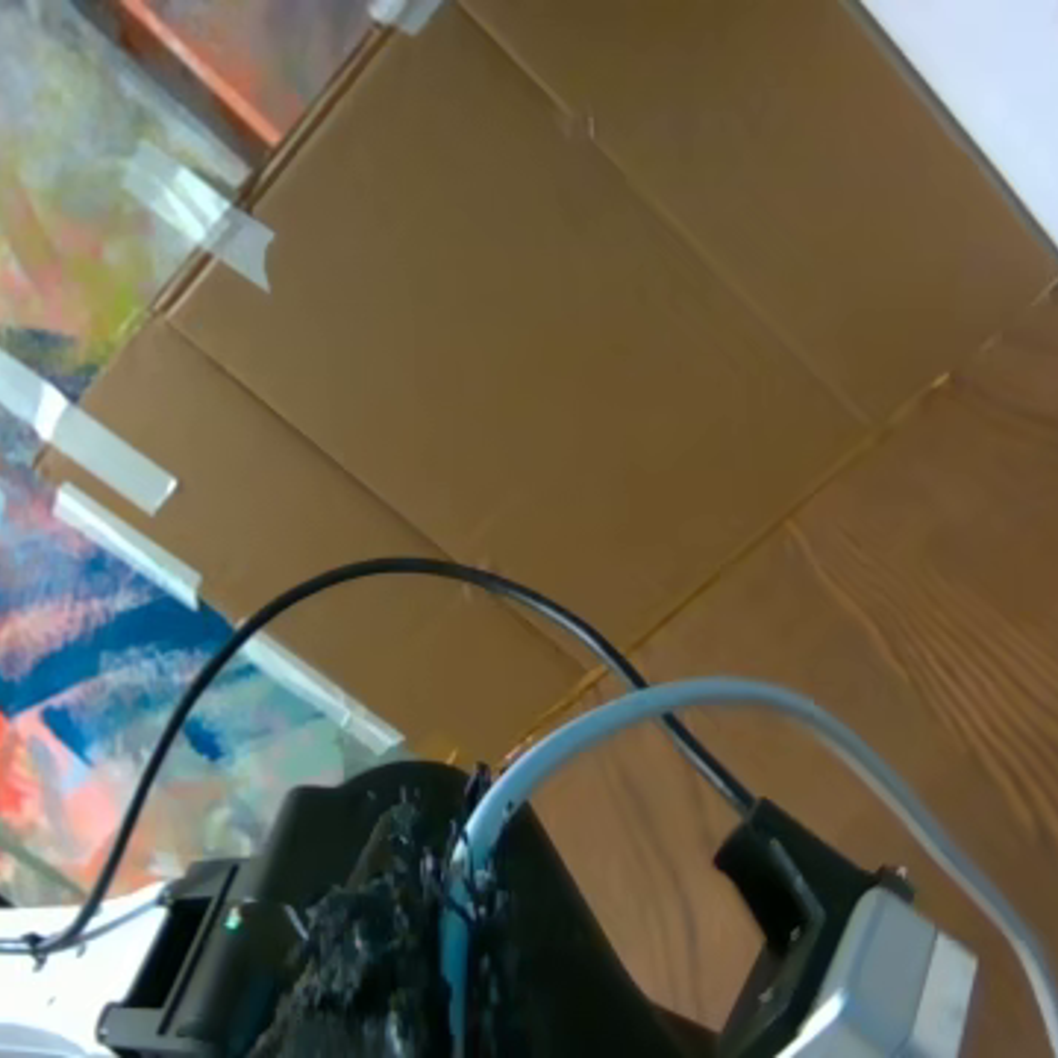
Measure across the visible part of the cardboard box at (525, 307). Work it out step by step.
Real size ≈ 58.7 cm
Edge pixels: (336, 89), (736, 551)
Size in the image = √((736 - 336)² + (551 - 89)²) = 611 px
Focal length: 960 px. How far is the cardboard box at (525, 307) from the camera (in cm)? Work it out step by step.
Distance = focal length × real size / size in the image = 960 × 58.7 / 611 = 92.2 cm
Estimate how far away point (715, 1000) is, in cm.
65.1
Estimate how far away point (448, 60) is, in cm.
80.8
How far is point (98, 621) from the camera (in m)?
1.024
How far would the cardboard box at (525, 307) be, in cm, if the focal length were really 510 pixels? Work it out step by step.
Distance = focal length × real size / size in the image = 510 × 58.7 / 611 = 49.0 cm
